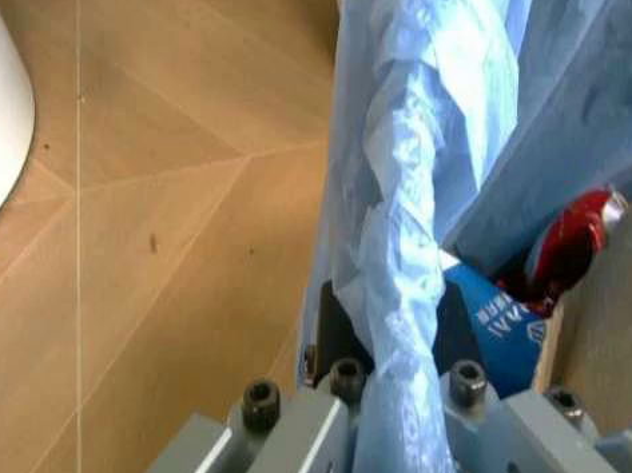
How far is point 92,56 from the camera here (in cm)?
62.1

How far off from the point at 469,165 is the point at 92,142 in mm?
554

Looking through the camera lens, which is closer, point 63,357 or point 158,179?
point 63,357

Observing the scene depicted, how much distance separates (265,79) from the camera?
2.046 ft

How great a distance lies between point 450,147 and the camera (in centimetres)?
11.2

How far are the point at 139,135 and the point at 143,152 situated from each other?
0.88 inches

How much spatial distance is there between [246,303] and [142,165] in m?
0.20

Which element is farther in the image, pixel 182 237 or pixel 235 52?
pixel 235 52

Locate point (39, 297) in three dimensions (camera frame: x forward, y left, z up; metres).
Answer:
(0.474, 0.291, -0.049)

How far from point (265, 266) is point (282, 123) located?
0.17m

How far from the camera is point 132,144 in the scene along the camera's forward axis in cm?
56.4

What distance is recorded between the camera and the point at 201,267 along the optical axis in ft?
1.63

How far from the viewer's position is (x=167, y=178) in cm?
54.4

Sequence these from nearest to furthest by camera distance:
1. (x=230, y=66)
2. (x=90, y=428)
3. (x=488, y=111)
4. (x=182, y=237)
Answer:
(x=488, y=111) → (x=90, y=428) → (x=182, y=237) → (x=230, y=66)

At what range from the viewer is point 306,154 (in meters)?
0.57

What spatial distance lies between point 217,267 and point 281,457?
1.440 ft

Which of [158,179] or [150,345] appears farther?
[158,179]

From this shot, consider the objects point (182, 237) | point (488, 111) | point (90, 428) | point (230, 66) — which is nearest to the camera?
point (488, 111)

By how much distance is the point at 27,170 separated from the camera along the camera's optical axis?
54.0cm

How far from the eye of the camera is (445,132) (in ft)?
0.36

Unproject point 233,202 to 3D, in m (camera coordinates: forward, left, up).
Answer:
(0.537, 0.099, 0.031)

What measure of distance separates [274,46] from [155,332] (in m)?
0.36

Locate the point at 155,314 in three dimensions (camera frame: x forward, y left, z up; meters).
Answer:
(0.472, 0.170, -0.063)
